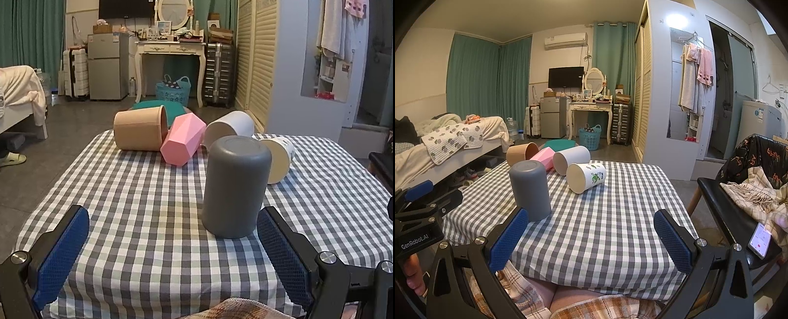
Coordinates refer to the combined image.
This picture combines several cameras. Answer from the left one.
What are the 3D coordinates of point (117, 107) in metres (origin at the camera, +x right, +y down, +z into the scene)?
(-0.845, -0.555, 2.432)

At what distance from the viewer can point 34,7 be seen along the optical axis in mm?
2332

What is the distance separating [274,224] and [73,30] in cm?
341.6

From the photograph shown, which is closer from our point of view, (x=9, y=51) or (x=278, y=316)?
(x=278, y=316)

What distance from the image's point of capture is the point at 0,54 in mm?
2254

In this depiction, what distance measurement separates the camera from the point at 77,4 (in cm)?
236.7

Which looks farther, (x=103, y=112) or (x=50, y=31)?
(x=50, y=31)

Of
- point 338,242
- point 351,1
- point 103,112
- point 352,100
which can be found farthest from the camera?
point 103,112

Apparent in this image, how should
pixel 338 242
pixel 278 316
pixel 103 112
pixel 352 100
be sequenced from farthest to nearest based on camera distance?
pixel 103 112 → pixel 352 100 → pixel 338 242 → pixel 278 316

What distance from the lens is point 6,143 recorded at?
136.2 cm

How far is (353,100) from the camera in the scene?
144.6cm

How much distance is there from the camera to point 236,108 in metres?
2.584

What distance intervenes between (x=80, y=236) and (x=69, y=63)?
294.9 cm

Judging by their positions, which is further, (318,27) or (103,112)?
(103,112)

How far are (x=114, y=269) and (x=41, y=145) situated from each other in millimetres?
1706

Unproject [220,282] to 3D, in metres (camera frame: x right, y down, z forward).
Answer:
(0.024, 0.115, 0.203)

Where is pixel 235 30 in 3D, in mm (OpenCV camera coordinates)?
(499, -1525, 2554)

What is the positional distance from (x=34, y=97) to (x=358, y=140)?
96.10 inches

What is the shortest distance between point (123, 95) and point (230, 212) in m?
2.766

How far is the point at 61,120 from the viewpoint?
2.011 metres

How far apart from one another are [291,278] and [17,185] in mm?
1408

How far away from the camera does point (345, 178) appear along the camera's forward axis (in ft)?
1.259

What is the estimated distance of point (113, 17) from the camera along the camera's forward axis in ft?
7.983
